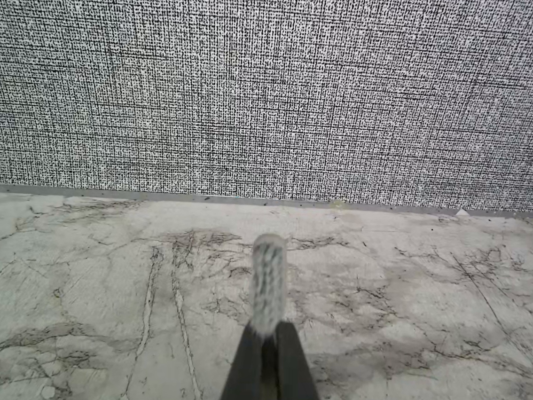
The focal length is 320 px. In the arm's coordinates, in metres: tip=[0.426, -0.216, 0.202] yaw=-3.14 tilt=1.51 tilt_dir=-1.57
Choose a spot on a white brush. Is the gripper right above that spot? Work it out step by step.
White brush: at (270, 245)
Going straight down, the gripper lands at: (263, 338)
Offset right in the picture ≈ -0.001 m
Offset up in the picture ≈ 0.007 m
Picture right, in the arm's axes = (cos(yaw), sin(yaw)) = (cos(-3.14), sin(-3.14)) = (-1.000, -0.002)
Picture up, in the arm's axes = (-sin(yaw), cos(yaw)) = (0.002, -1.000)
Move = offset right × picture right + offset up × picture up = -0.001 × (-1.000, -0.002) + 0.007 × (0.002, -1.000) = (0.001, -0.007) m
New position = tip + move = (0.426, -0.216) + (0.001, -0.007) = (0.427, -0.223) m
Distance to move = √(0.001² + (-0.007)²) = 0.007 m
Lined up (within 0.02 m)? 0.007 < 0.02, so yes
